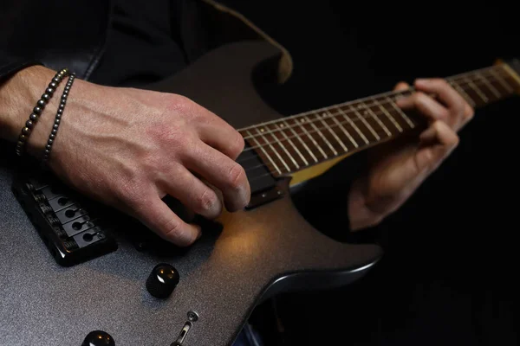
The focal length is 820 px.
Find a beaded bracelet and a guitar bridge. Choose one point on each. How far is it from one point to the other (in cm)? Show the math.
Beaded bracelet: pixel (58, 118), depth ≈ 53.8 cm
Guitar bridge: pixel (63, 220), depth ≈ 54.1 cm
Difference in the image plane ≈ 6.8 cm
Depth difference = 54.1 − 53.8 = 0.3 cm
Straight-line distance = √(difference in the image plane² + depth difference²) = √(6.8² + 0.3²) = 6.8 cm
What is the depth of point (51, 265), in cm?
52.4
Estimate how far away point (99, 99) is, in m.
0.546
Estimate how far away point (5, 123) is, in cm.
54.3
